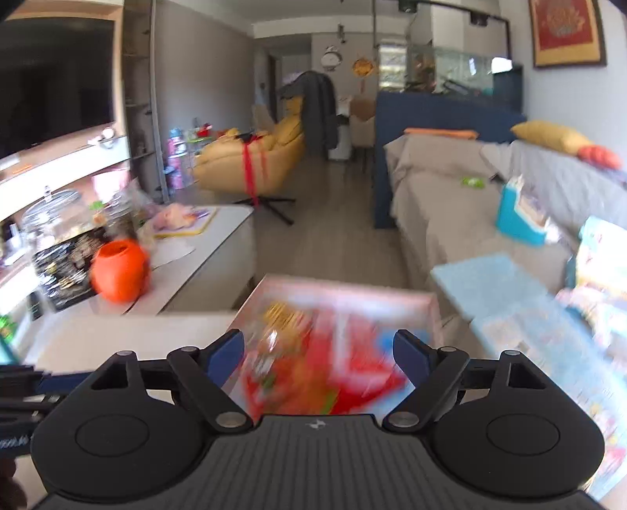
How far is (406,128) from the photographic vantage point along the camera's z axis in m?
1.51

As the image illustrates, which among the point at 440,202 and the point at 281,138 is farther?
the point at 281,138

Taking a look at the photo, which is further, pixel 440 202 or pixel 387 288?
pixel 387 288

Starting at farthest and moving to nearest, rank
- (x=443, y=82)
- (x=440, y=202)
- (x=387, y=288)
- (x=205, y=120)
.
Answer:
(x=205, y=120) → (x=443, y=82) → (x=387, y=288) → (x=440, y=202)

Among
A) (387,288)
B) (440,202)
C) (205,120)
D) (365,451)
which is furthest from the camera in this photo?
(205,120)

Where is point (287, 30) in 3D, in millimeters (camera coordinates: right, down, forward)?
(-521, -3993, 3796)

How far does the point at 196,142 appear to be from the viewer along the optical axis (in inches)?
122.53

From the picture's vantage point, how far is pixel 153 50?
182.7 cm

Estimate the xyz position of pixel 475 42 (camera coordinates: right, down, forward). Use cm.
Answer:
(147.3, -207.0, 183.3)

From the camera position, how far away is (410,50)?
1.40 m

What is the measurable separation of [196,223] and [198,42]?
318.6 cm

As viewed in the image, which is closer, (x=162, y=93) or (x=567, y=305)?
(x=567, y=305)

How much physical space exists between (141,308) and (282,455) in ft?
2.17

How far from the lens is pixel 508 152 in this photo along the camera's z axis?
4.156 feet

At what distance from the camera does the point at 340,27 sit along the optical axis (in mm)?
3483

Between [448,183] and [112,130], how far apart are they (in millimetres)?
2384

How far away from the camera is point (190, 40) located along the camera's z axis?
7.913 feet

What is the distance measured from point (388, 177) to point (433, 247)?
1.02 metres

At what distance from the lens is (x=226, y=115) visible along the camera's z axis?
375.6cm

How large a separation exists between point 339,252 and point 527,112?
5.015ft

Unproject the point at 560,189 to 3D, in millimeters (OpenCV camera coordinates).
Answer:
(990, -308, 861)

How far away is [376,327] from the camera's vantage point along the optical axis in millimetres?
284

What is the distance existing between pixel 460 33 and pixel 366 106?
4.785ft
